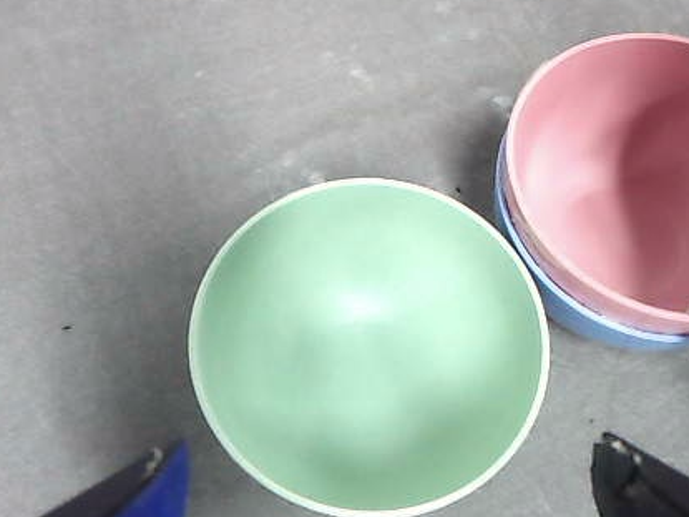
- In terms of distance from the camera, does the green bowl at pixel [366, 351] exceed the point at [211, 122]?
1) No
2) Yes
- 1
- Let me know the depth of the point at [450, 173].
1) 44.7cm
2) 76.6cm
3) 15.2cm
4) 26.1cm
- 1
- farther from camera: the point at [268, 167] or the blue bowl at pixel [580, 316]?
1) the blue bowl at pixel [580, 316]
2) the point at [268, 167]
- 2
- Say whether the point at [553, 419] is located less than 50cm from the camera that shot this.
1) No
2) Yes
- 2
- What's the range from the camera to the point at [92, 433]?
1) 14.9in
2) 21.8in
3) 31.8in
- 1
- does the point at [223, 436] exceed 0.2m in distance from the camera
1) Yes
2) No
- 1
